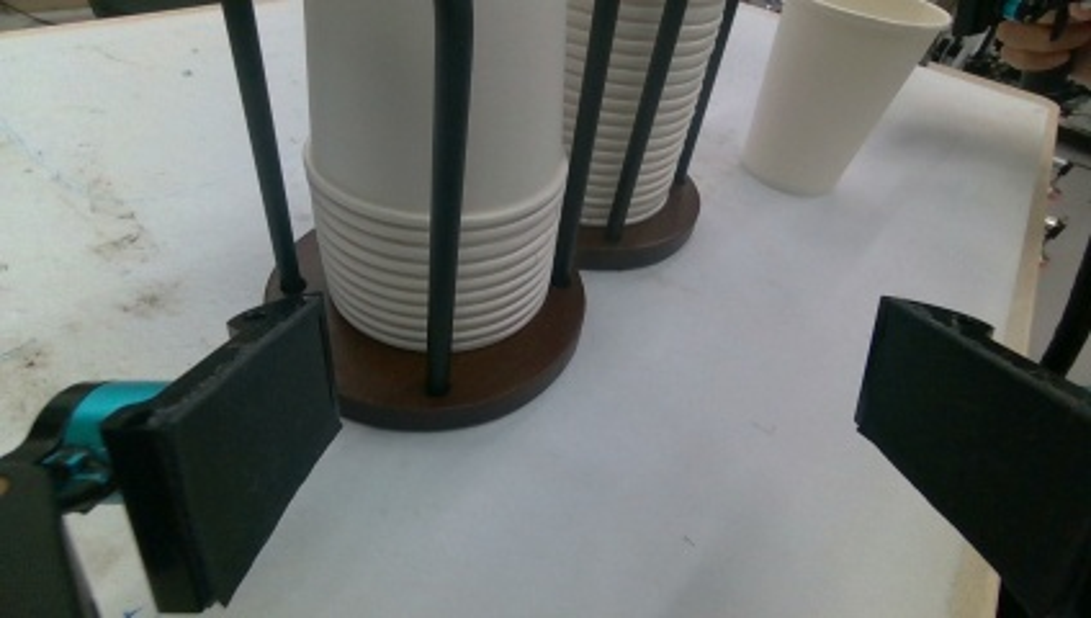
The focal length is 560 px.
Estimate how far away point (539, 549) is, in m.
0.14
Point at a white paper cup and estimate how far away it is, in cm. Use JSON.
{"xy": [850, 45], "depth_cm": 24.4}
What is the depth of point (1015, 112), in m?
0.46
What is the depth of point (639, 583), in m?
0.14
